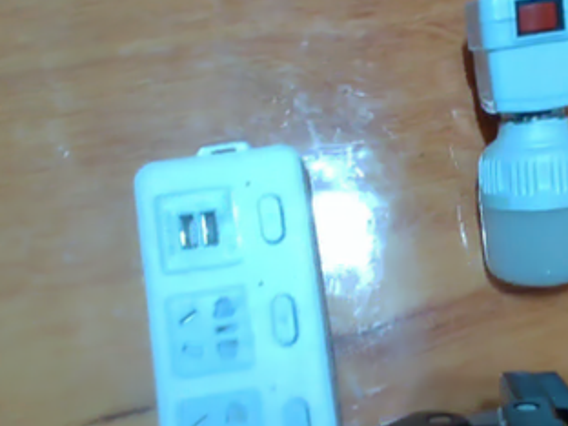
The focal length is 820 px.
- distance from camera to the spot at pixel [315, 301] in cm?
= 34.0
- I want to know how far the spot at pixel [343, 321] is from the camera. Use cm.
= 36.9
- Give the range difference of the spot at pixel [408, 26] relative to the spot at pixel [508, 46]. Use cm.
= 8.0
